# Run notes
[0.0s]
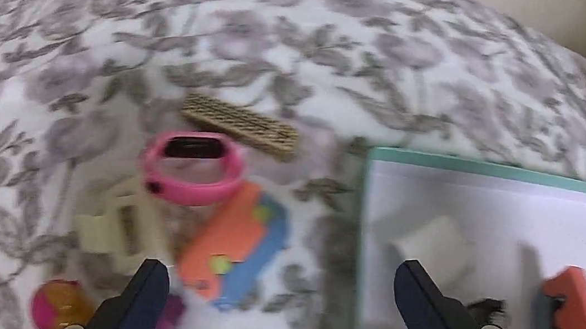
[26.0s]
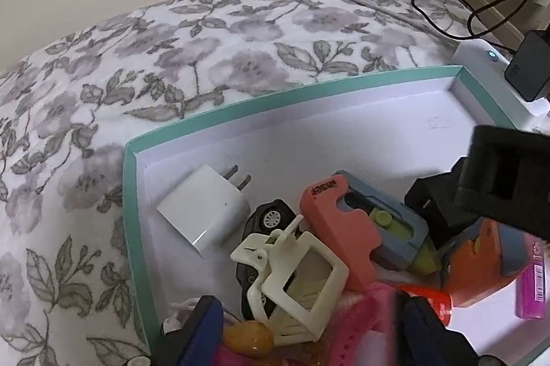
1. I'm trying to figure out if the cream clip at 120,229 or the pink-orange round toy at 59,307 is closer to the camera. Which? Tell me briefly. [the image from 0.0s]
the pink-orange round toy
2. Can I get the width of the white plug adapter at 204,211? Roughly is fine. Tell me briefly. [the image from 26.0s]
4 cm or so.
